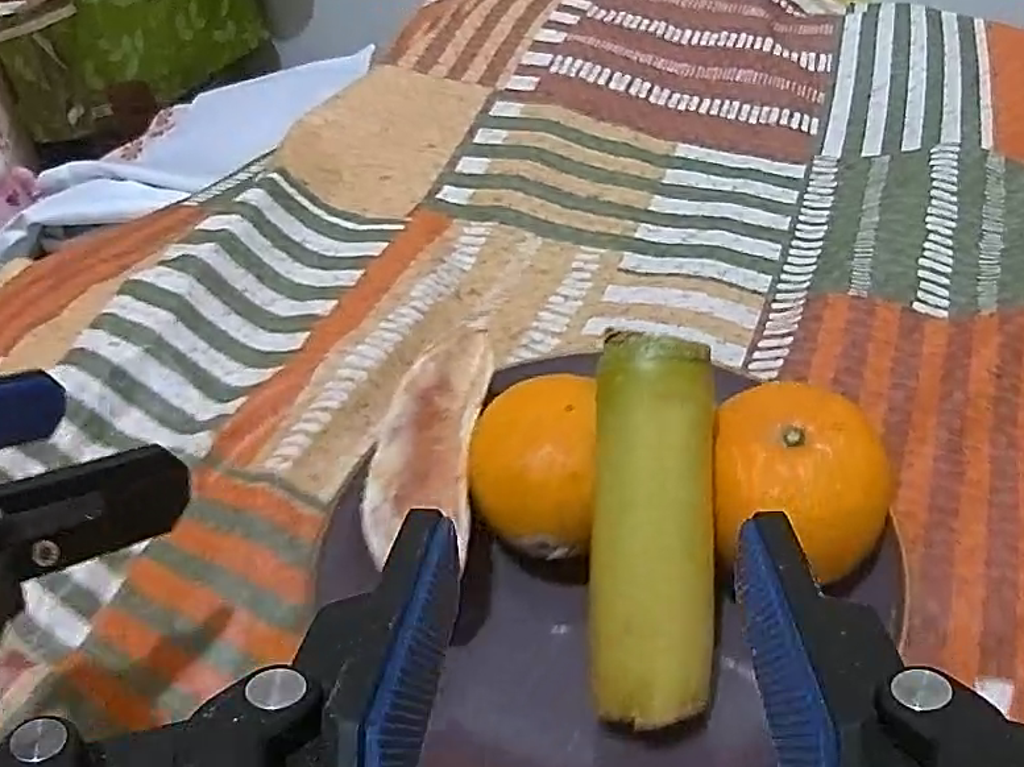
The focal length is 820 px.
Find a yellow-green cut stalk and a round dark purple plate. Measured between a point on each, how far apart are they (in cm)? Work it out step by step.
Yellow-green cut stalk: pixel (654, 533), depth ≈ 21.4 cm
Round dark purple plate: pixel (522, 765), depth ≈ 21.2 cm
Difference in the image plane ≈ 8.0 cm
Depth difference = 21.4 − 21.2 = 0.2 cm
Distance = √(difference in the image plane² + depth difference²) = √(8.0² + 0.2²) = 8.0 cm
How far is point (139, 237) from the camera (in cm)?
44.1
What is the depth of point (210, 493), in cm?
30.0
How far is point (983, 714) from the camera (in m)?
0.068
